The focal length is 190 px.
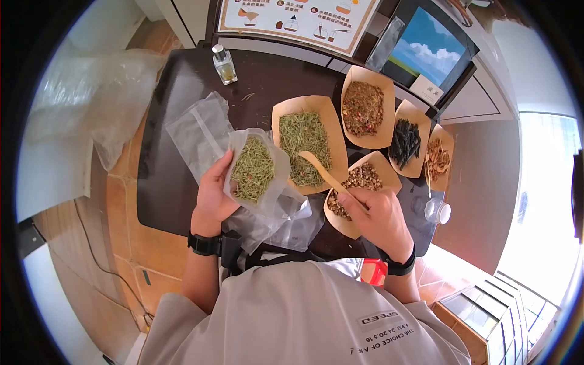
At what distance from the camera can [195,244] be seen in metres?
0.285

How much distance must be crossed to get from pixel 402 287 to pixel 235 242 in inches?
12.28

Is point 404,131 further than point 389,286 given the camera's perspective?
Yes

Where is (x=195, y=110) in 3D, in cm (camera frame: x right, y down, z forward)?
(-19.4, -15.8, 27.9)

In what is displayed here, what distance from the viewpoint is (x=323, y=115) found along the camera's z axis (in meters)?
0.329

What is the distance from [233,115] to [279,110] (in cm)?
8.7

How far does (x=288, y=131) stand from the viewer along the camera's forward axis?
31.9cm

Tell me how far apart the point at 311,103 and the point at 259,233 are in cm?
26.0

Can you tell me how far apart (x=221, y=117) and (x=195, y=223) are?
0.640 ft

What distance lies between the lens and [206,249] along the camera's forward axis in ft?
0.955

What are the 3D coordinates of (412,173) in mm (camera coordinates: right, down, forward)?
(254, -54, 369)

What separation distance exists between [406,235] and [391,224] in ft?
0.128

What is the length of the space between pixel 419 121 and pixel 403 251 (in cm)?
33.2

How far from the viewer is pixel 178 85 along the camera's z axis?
139.3 centimetres

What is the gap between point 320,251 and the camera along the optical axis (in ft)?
1.313

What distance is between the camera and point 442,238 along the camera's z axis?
130.6 centimetres

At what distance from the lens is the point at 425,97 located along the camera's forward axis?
36.2 centimetres

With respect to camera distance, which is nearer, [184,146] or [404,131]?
[184,146]

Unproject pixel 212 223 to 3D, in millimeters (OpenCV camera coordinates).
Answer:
(-151, 46, 295)

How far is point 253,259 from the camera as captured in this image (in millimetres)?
371
